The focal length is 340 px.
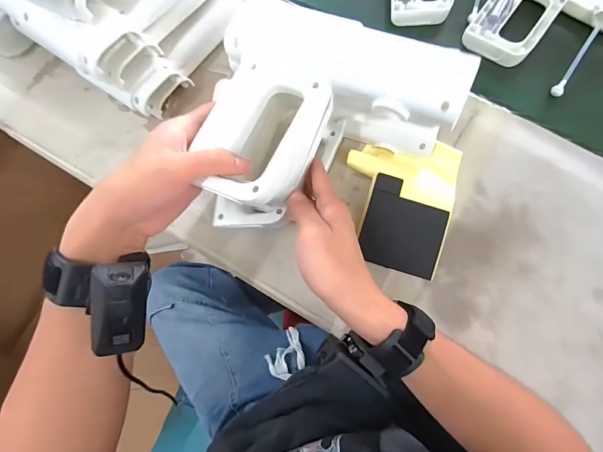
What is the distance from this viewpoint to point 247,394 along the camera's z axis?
52.2 cm

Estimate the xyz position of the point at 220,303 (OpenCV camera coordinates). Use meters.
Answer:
(-0.152, 0.147, 0.688)

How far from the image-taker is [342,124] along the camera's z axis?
0.394 meters

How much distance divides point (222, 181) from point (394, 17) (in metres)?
0.349

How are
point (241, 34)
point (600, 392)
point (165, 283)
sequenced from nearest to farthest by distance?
point (241, 34), point (600, 392), point (165, 283)

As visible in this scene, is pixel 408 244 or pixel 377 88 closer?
pixel 377 88

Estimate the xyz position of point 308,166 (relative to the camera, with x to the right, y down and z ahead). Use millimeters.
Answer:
(9, -60, 338)

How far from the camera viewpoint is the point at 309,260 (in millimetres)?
262

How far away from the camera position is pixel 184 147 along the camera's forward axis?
27.8 centimetres

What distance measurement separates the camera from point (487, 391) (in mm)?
274

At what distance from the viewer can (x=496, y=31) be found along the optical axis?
411mm

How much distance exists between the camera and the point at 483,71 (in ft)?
1.474

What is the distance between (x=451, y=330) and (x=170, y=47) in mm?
454

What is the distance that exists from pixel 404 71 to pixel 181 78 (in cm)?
27.4

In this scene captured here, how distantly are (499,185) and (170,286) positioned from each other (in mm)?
612

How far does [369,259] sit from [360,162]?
112 mm

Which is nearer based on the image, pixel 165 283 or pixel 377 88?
pixel 377 88

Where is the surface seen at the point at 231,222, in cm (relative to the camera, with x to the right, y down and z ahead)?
(-7.2, -0.5, 36.5)

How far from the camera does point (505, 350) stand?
1.200ft

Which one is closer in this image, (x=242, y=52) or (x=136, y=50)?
(x=242, y=52)

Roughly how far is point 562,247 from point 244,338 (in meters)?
0.482

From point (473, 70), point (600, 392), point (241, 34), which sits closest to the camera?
point (473, 70)

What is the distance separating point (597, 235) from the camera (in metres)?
0.373
